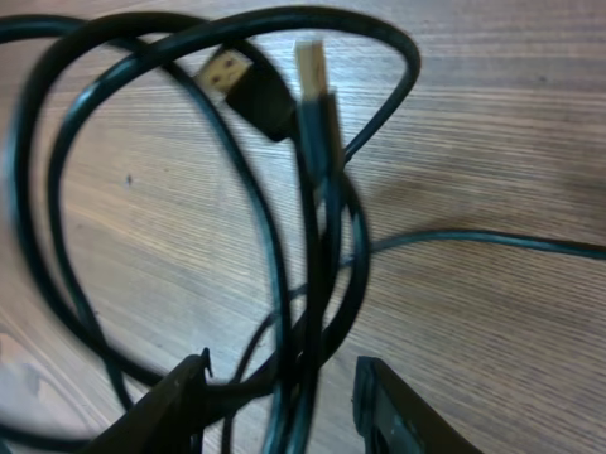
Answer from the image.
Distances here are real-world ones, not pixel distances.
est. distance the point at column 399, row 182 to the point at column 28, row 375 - 56 centimetres
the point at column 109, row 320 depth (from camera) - 40 centimetres
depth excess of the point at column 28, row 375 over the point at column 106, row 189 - 15 centimetres
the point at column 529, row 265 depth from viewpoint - 19 centimetres
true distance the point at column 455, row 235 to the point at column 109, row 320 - 34 centimetres
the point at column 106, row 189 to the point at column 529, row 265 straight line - 35 centimetres
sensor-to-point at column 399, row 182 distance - 22 centimetres
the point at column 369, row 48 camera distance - 23 centimetres
